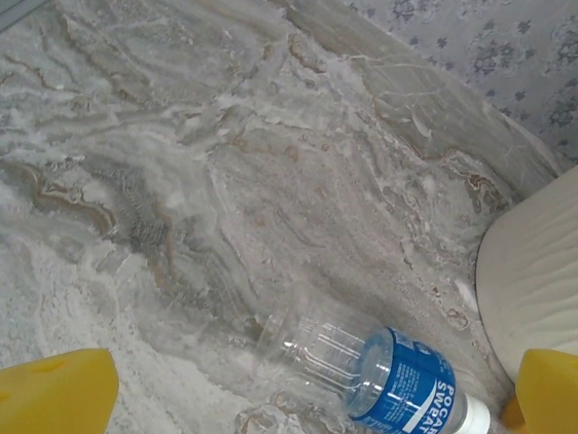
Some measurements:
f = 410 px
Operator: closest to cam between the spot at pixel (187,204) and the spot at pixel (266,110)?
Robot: That's the spot at pixel (187,204).
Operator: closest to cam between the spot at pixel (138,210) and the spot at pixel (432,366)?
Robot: That's the spot at pixel (432,366).
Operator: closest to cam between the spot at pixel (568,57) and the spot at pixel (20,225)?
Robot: That's the spot at pixel (20,225).
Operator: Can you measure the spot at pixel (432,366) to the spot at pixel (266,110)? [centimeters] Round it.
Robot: The distance is about 25 cm.
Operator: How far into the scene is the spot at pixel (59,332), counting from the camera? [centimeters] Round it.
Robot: About 25 cm.
